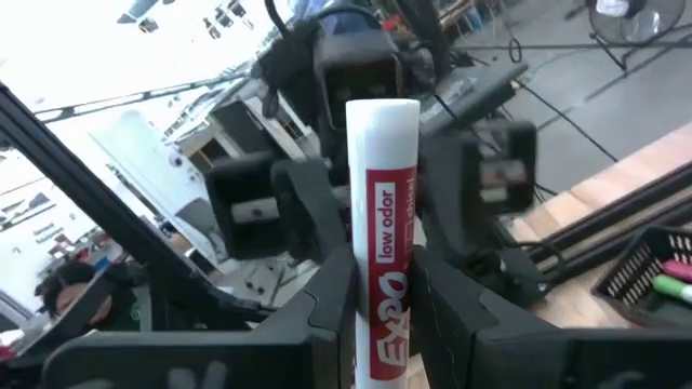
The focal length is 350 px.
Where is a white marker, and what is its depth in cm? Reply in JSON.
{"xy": [381, 119], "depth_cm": 7.8}
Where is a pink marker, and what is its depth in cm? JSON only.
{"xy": [676, 269], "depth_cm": 36.9}
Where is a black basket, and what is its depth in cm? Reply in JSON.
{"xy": [630, 282], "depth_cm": 37.9}
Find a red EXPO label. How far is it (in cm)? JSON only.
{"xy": [390, 183], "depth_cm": 8.3}
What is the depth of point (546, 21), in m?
4.287
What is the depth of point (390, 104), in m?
0.078
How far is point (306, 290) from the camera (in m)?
0.075
